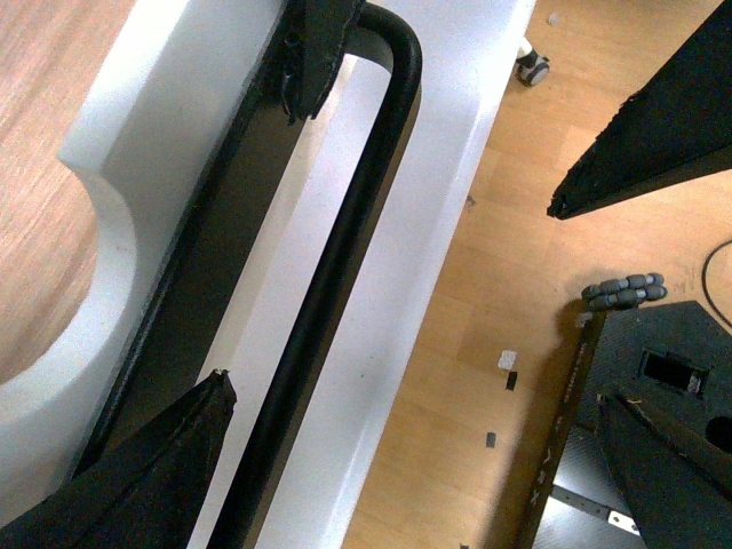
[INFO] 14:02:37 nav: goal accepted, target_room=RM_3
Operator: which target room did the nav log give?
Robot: RM_3
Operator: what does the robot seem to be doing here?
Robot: Possibly reaching for the white structure's edge
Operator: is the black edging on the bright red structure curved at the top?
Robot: The structure is white, not red, but its black edging does curve at the top.
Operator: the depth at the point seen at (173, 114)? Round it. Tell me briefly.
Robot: 8 cm or so.
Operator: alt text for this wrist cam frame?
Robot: Wrist camera view of dark gripper fingers beside a white structure with black edging, above a wood-look floor.
